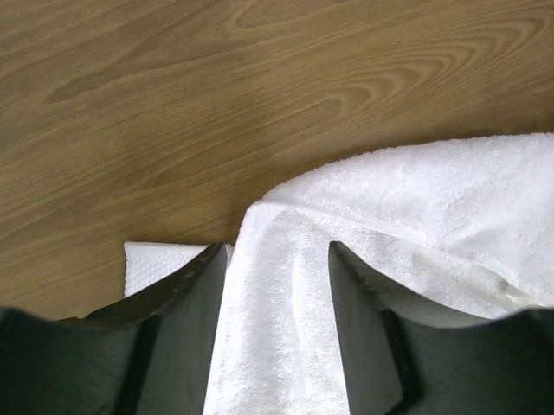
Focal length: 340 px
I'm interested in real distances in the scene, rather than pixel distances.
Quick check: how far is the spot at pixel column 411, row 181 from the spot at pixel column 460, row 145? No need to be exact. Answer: Straight line: 0.05 m.
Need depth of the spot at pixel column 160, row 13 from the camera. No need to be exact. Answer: Roughly 0.22 m from the viewpoint.
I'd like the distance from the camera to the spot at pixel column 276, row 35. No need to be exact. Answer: It's roughly 0.23 m from the lens.
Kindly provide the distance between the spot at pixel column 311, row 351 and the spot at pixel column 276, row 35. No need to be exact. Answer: Straight line: 0.23 m.
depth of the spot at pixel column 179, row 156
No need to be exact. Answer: It's about 0.24 m away.
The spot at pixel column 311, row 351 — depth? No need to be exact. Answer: Depth: 0.26 m.
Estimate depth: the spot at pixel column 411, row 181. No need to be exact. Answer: Roughly 0.23 m from the viewpoint.
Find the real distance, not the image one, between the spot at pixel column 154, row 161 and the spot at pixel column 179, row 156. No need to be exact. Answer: That's roughly 0.02 m.
